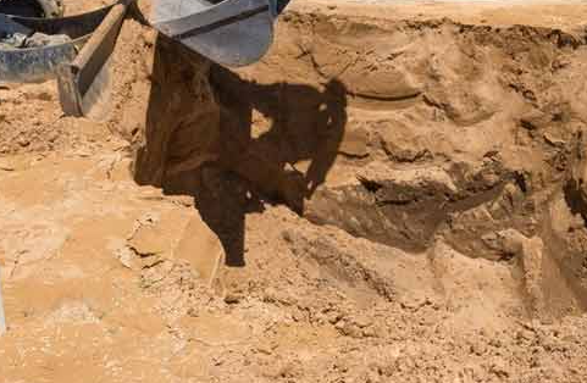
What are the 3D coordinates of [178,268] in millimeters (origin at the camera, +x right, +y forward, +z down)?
(-593, 4685, 401)

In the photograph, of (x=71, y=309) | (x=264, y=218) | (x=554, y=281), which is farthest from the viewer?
(x=264, y=218)

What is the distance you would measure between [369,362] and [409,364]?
0.19 m

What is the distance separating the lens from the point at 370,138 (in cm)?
720

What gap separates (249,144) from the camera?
745cm

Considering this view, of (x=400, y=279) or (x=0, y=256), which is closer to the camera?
(x=0, y=256)

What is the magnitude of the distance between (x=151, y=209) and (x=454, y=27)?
10.9 ft

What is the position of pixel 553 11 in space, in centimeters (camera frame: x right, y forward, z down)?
(231, 768, -160)

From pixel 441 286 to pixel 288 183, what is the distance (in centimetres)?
158

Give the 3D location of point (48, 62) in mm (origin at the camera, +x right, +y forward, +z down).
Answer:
(-1857, 6831, -980)

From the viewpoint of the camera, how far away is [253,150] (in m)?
7.45

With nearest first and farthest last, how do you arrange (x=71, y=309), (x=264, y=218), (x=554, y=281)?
(x=71, y=309), (x=554, y=281), (x=264, y=218)

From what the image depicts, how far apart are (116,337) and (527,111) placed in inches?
161

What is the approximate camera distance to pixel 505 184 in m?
6.88

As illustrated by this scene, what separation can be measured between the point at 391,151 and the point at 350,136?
0.37 meters

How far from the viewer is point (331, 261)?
6.88m

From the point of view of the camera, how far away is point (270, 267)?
6.77 meters

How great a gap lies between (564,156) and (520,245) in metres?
0.76

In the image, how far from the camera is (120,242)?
4.80 metres

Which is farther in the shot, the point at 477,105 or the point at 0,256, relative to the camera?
the point at 477,105

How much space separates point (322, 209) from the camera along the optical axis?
7283 mm

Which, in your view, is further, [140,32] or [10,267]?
[140,32]

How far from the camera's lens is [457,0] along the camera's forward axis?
8.34 metres
